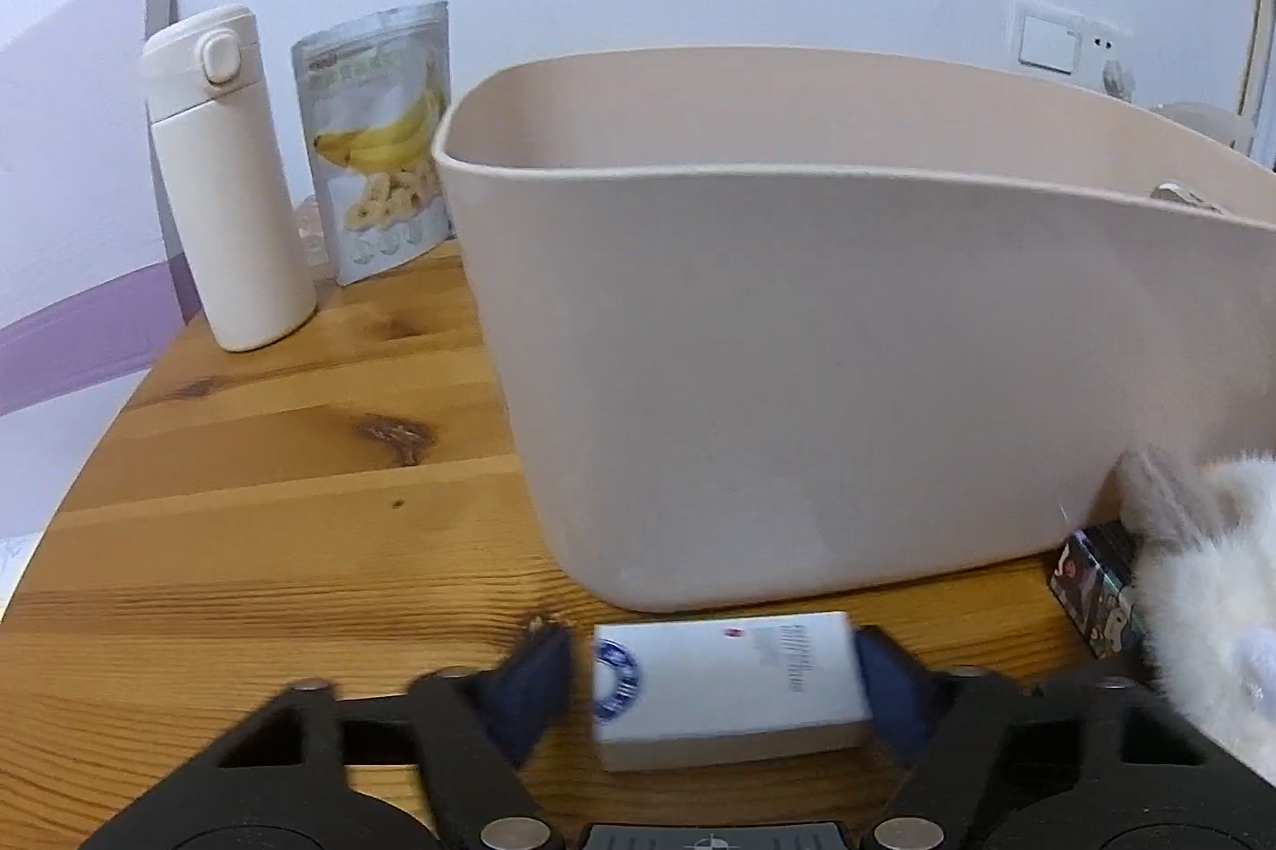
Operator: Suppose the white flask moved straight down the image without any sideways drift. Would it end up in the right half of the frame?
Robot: no
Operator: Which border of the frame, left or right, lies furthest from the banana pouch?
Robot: right
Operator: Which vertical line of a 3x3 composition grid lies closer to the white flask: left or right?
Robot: left
